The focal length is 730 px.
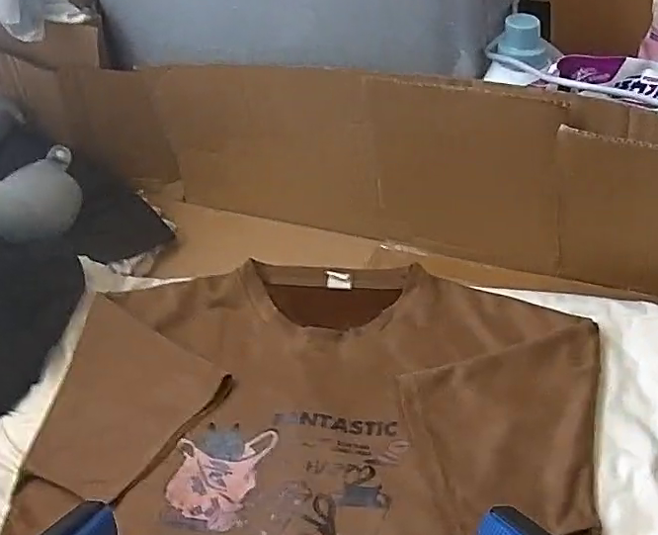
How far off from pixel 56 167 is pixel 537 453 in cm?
68.5

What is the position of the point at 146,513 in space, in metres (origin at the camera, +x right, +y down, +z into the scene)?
(-0.169, 0.226, 0.654)

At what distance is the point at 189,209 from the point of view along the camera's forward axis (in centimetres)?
101.4

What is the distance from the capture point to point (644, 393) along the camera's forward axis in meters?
0.664

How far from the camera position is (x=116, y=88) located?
0.914m

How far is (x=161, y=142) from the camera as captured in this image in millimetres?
967

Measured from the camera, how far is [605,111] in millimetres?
659

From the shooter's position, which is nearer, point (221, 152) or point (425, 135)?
point (425, 135)

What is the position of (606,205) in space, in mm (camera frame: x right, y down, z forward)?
(269, -65, 696)

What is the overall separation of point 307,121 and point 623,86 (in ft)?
1.142

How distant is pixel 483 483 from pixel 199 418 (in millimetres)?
283

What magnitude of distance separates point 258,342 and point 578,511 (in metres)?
0.368

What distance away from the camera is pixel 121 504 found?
66.5 centimetres

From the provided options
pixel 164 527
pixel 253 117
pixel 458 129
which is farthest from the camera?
pixel 253 117

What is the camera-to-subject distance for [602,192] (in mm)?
686

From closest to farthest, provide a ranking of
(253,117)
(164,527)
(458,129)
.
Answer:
(164,527), (458,129), (253,117)

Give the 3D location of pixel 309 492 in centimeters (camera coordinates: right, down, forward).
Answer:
(-1.7, 19.9, 64.5)

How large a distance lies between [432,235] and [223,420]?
0.322 metres

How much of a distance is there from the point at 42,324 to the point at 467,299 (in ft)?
1.523

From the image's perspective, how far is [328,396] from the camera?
2.355 ft

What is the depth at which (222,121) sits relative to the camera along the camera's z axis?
2.935ft

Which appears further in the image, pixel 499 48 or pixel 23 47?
pixel 23 47
